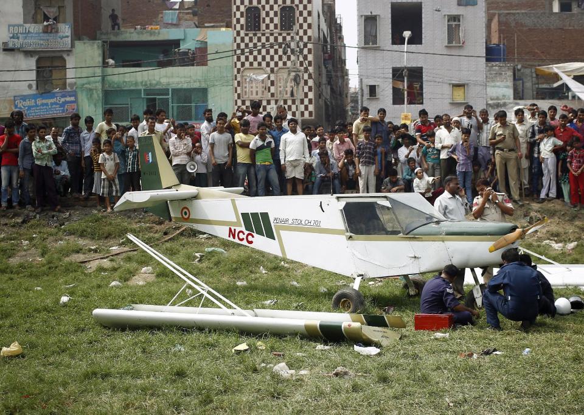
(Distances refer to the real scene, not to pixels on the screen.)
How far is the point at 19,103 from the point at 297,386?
29.9m

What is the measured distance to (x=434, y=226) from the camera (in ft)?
30.0

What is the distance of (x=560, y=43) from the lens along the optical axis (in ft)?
130

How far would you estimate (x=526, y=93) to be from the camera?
36906 millimetres

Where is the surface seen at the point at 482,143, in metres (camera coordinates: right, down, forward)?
(4.45, -1.50, 15.58)

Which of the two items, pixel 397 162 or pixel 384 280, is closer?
pixel 384 280

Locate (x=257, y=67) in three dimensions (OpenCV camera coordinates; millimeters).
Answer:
(-1642, -6553, 31219)

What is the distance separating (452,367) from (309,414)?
1.69 metres

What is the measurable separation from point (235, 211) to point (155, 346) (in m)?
3.23

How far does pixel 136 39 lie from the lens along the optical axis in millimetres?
36094

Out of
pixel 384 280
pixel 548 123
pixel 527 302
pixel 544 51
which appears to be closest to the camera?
pixel 527 302

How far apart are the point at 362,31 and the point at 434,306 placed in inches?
1061

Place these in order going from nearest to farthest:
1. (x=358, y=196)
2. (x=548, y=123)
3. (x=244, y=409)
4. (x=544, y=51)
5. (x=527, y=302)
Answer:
(x=244, y=409) < (x=527, y=302) < (x=358, y=196) < (x=548, y=123) < (x=544, y=51)

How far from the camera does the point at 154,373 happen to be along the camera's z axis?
271 inches

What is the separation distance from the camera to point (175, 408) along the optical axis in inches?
236

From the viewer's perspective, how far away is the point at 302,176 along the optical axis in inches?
588

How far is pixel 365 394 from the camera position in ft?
19.7

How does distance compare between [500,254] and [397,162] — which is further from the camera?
[397,162]

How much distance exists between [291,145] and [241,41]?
17.9 meters

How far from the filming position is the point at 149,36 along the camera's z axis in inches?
1422

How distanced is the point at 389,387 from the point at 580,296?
16.6 ft

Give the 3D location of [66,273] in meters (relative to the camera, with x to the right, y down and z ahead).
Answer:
(-4.23, 1.24, 12.48)

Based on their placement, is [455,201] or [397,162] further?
[397,162]
